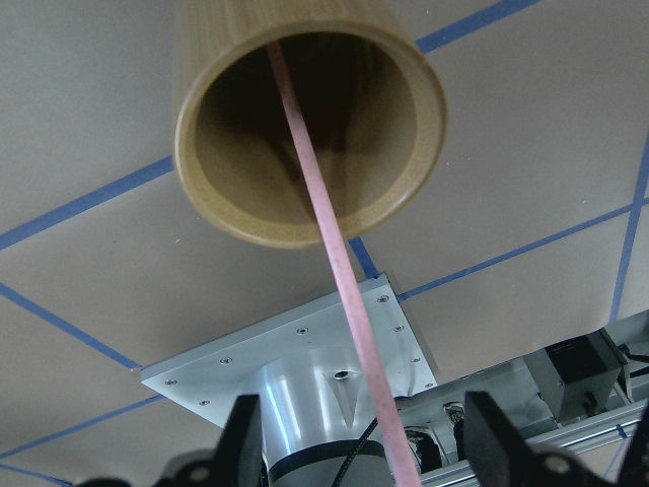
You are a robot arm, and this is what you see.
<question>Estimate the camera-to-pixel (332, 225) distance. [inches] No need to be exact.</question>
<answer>6 inches</answer>
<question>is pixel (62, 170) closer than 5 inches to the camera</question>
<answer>no</answer>
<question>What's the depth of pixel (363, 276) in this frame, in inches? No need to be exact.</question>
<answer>16 inches</answer>
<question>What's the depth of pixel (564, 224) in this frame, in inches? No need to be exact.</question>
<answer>16 inches</answer>
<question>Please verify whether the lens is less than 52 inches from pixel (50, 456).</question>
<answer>yes</answer>
